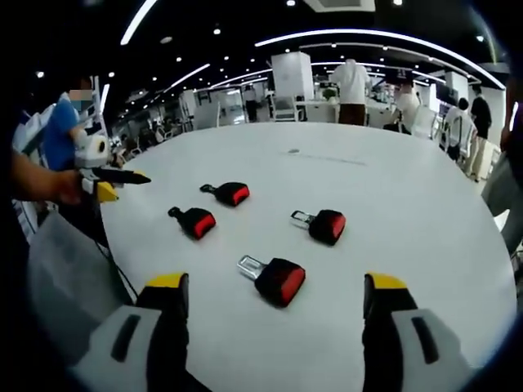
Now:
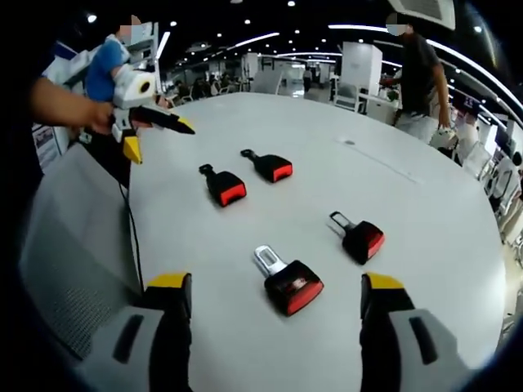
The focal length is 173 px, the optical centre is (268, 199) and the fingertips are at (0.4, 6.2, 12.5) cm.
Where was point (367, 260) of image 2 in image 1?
[335, 240]
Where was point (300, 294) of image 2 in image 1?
[288, 284]
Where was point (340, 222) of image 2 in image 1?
[301, 218]
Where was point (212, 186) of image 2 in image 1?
[184, 224]
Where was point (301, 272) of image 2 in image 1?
[283, 266]
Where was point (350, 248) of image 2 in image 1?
[317, 236]
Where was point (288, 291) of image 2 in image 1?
[277, 285]
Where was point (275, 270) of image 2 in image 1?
[259, 272]
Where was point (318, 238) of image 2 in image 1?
[287, 236]
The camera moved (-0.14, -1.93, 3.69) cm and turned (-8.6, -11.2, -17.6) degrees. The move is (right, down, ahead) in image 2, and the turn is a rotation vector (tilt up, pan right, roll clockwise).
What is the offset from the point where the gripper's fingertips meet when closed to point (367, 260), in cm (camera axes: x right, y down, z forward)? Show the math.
In image 1: (335, 240)
Lens distortion: too large to triangulate
Depth ≈ 18.4 cm
Right of the camera ≈ 12.5 cm
Down from the camera ≈ 7.7 cm
Offset = (right, down, depth) - fingertips = (12.5, 7.7, 18.4) - (0.4, 6.2, 12.5) = (12.1, 1.5, 5.9) cm
Would closing now pinch that exact spot? no
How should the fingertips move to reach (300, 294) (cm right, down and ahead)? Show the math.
In image 1: (288, 284)
Lens distortion: too large to triangulate
Depth ≈ 14.8 cm
Right of the camera ≈ 3.1 cm
Down from the camera ≈ 9.2 cm
Offset = (right, down, depth) - fingertips = (3.1, 9.2, 14.8) - (0.4, 6.2, 12.5) = (2.7, 3.0, 2.3) cm
Would closing now pinch that exact spot? no
